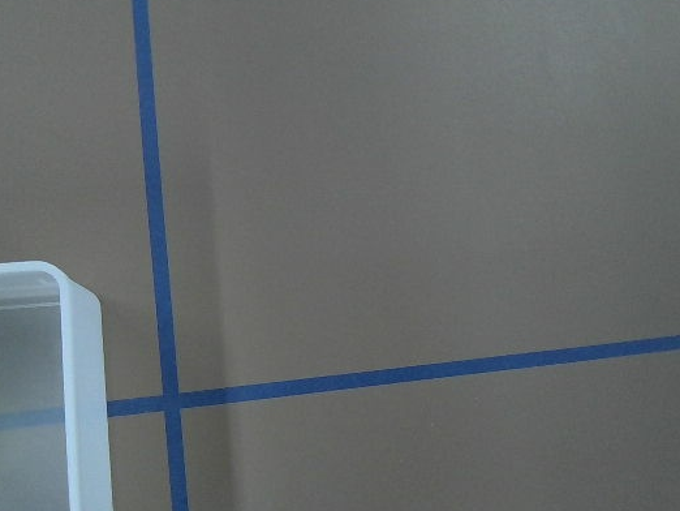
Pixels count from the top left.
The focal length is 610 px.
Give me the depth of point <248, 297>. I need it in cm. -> 39.7 centimetres
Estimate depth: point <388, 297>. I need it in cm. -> 41.2 centimetres
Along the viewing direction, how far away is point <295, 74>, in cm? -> 41.7 centimetres
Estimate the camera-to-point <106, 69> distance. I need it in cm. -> 39.7 centimetres
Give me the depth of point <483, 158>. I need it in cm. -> 43.2 centimetres
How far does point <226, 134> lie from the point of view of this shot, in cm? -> 40.5 centimetres
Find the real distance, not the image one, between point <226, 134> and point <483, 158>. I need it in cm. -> 18.0 centimetres
